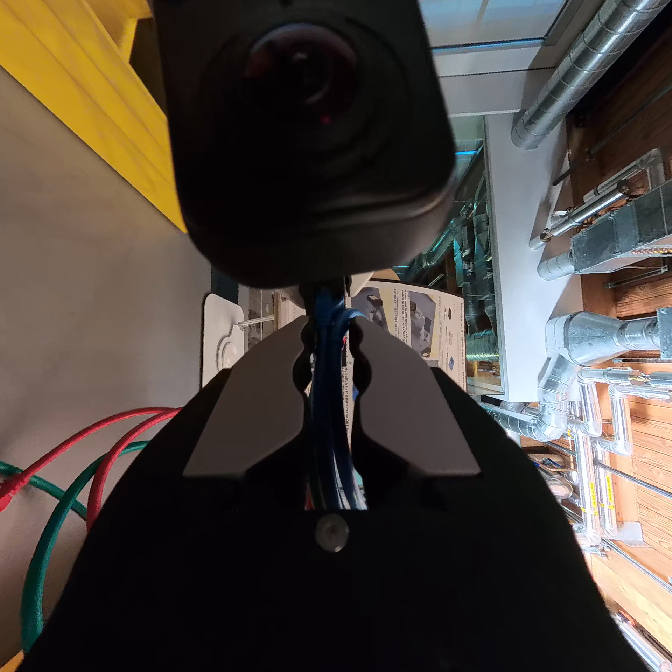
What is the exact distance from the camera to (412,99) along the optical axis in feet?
0.129

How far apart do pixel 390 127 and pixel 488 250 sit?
13.535 ft

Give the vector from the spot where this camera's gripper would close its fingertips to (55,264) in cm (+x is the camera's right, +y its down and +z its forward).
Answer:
(-23.5, -5.4, 9.3)

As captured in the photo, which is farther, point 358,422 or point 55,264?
point 55,264

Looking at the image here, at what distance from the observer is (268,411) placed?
79 mm

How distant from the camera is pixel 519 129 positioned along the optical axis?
275.6 centimetres

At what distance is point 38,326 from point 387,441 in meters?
0.295

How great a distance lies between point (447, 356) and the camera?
0.594 meters

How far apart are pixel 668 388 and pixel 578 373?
664mm

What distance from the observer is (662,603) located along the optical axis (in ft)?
6.162

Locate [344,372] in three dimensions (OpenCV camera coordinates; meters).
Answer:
(0.014, 0.062, 0.475)

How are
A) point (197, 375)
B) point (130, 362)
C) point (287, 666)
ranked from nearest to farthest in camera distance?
1. point (287, 666)
2. point (130, 362)
3. point (197, 375)

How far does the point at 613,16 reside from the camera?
5.936 ft

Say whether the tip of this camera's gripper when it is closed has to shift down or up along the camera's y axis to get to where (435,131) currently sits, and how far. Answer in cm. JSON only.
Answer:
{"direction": "up", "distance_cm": 2.2}

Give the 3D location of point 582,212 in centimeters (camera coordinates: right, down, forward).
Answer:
(187.7, -93.7, 214.6)

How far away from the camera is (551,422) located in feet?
8.008

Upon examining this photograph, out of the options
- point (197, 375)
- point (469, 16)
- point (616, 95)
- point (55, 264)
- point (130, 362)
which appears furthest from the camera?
point (616, 95)

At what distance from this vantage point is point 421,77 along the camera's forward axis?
40mm

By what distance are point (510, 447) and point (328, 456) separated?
6.0cm

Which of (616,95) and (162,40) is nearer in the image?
(162,40)

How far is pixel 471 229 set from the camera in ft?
13.580

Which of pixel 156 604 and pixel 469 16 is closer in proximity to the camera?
pixel 156 604

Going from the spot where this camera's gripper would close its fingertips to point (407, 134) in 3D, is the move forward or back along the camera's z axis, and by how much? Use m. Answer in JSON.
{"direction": "back", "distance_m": 0.107}

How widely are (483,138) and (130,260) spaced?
386.3 centimetres

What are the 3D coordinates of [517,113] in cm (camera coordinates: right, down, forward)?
(183.9, -225.5, 286.3)

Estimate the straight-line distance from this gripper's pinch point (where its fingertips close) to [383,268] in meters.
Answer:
0.094

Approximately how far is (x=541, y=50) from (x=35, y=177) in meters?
4.077
